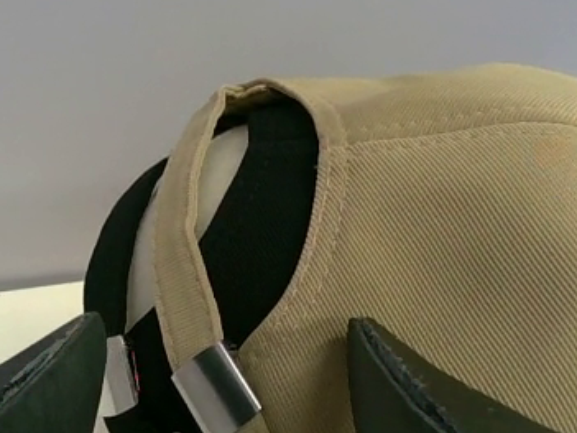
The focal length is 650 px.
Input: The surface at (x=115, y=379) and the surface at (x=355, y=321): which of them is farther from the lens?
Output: the surface at (x=115, y=379)
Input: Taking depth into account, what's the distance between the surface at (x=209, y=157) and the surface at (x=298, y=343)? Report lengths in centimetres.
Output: 5.7 centimeters
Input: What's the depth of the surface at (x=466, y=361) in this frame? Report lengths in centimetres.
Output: 14.5 centimeters
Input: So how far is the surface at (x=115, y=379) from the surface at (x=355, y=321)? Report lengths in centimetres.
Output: 6.9 centimeters
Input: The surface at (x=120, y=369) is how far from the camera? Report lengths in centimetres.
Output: 16.7 centimeters
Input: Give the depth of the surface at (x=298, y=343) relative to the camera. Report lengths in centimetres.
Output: 14.8 centimeters
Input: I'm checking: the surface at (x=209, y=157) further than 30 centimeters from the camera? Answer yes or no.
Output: no
